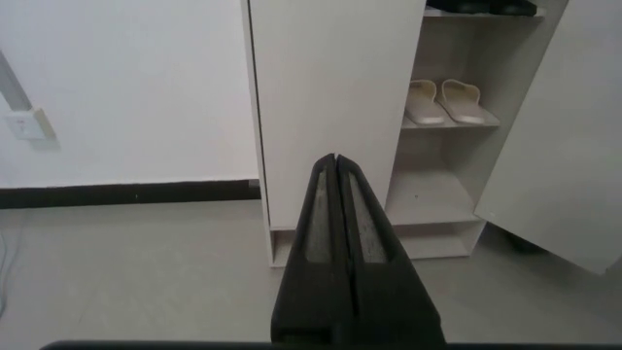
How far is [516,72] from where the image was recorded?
22.79 inches

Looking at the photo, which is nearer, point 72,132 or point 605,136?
point 605,136

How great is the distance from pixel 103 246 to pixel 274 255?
441mm

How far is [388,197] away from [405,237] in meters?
0.13

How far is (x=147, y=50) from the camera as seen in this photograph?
2.229 feet

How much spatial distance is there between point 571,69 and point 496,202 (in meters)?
0.28

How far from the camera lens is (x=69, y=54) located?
673mm

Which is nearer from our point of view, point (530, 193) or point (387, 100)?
point (387, 100)

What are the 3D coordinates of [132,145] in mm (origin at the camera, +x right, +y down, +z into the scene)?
(-446, -83, 803)

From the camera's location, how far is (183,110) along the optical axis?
0.76 metres

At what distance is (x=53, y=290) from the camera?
0.72 m

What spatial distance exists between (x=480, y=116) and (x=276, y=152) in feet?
1.31

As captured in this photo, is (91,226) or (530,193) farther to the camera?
(91,226)

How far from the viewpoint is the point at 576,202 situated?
56.4cm

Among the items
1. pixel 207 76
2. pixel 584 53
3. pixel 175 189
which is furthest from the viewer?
pixel 175 189

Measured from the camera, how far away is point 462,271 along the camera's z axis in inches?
30.38

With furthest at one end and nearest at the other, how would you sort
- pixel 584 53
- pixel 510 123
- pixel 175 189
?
pixel 175 189
pixel 510 123
pixel 584 53

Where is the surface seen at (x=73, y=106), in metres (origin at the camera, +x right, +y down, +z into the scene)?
(-0.547, -0.166, 0.736)

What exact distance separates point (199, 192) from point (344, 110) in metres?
0.55

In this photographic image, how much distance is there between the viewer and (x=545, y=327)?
680mm

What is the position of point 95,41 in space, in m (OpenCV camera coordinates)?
(-0.446, -0.285, 0.662)

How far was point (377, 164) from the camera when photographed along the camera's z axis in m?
0.58

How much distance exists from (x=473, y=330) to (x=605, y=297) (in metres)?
0.34
